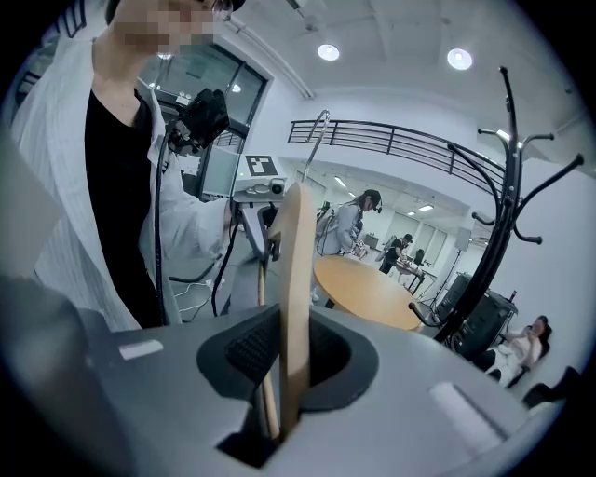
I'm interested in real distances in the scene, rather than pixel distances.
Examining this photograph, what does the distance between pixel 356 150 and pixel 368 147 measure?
34.5 cm

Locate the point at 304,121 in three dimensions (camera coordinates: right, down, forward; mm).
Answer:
(276, -4097, 4201)

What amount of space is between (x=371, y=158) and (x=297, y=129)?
2.949 metres

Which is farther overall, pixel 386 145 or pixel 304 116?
pixel 304 116

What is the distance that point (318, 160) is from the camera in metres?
4.028

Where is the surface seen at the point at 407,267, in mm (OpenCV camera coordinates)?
(2733, 786, 2923)

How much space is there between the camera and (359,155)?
336.3 centimetres

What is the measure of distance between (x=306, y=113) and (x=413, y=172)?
13.694 feet

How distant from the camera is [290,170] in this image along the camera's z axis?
18.349 feet

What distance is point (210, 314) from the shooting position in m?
1.306

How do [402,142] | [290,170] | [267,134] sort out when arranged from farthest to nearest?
[290,170] → [267,134] → [402,142]

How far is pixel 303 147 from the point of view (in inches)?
169.14

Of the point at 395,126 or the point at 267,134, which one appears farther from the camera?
the point at 267,134

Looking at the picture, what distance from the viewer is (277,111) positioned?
3.832 m

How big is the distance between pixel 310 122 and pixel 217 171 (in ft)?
11.615

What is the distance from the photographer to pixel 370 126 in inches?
124.10

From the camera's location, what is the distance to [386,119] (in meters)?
2.896
